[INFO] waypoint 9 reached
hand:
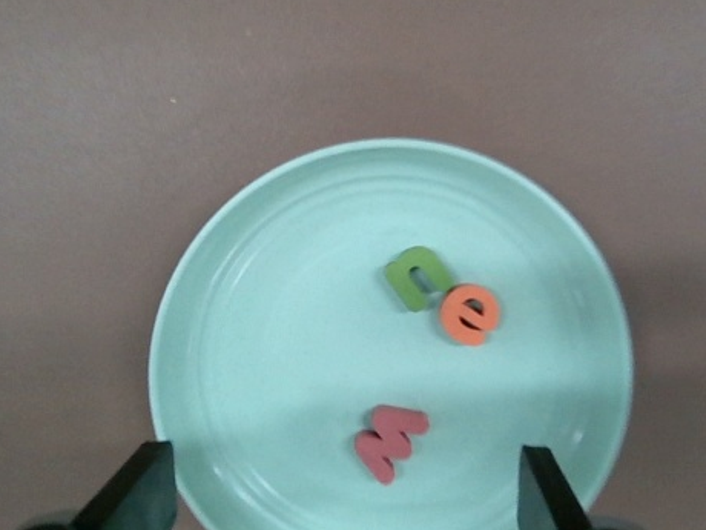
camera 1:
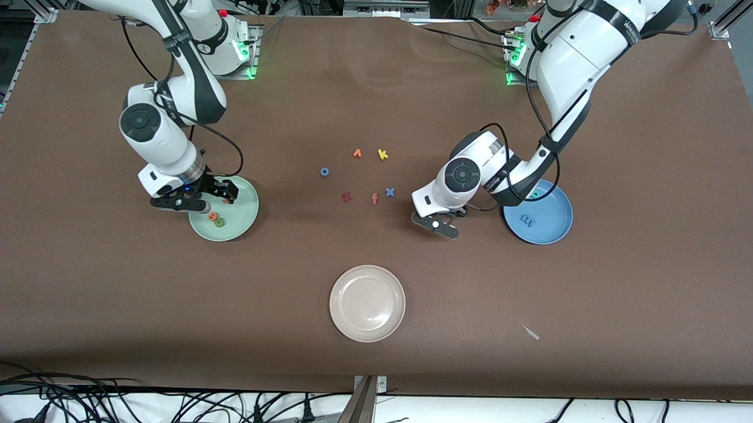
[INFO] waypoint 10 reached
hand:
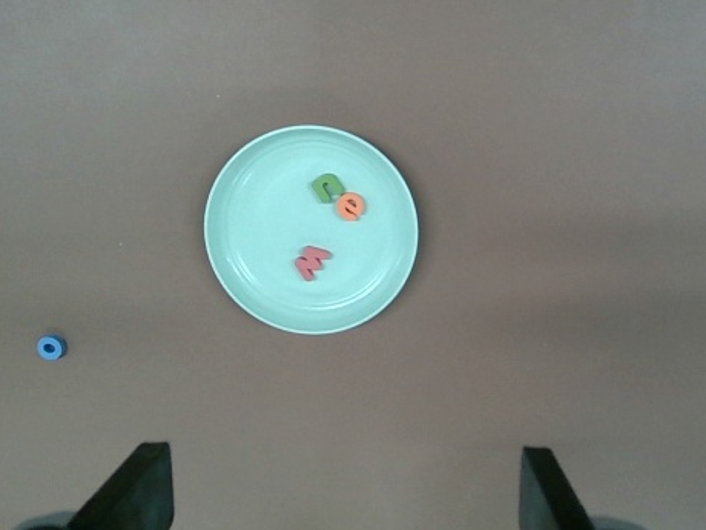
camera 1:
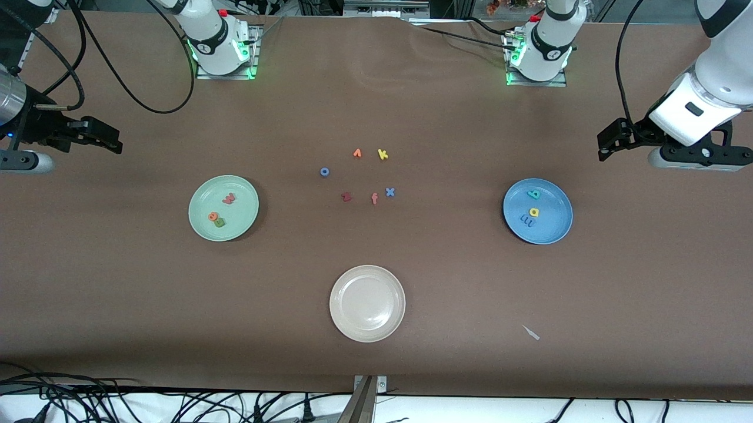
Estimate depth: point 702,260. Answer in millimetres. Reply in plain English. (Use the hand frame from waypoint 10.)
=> In camera coordinates, point 702,260 has a depth of 563 millimetres.
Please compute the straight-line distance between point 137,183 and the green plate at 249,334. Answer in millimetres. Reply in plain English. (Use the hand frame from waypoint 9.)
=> In the real scene, point 137,183 and the green plate at 249,334 are separated by 82 millimetres, point to point.
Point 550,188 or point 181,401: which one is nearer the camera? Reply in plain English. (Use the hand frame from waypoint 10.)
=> Of point 550,188 and point 181,401, the camera is closer to point 550,188.
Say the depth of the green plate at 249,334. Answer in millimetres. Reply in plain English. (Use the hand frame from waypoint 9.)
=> Seen from the camera, the green plate at 249,334 lies at a depth of 264 millimetres.
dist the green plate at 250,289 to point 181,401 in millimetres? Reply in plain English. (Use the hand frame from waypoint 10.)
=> Measured point to point, the green plate at 250,289 and point 181,401 are 154 millimetres apart.
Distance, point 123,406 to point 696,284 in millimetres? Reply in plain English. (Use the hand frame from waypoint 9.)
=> The distance separating point 123,406 and point 696,284 is roughly 266 millimetres.
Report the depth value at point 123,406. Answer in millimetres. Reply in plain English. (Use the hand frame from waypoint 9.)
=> The camera's distance to point 123,406 comes out to 277 millimetres.
